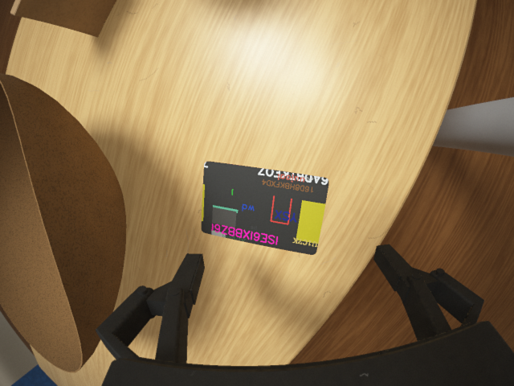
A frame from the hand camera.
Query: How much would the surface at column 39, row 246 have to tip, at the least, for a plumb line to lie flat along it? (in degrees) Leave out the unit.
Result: 36
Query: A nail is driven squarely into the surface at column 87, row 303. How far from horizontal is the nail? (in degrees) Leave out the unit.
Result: 7
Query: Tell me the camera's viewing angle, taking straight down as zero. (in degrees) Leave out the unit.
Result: 19
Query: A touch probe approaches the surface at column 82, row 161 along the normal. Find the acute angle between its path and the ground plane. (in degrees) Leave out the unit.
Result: 24
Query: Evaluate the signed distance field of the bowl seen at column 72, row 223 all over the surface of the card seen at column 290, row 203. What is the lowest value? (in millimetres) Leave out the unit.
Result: 57
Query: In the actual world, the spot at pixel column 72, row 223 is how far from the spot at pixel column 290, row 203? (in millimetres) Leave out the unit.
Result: 127
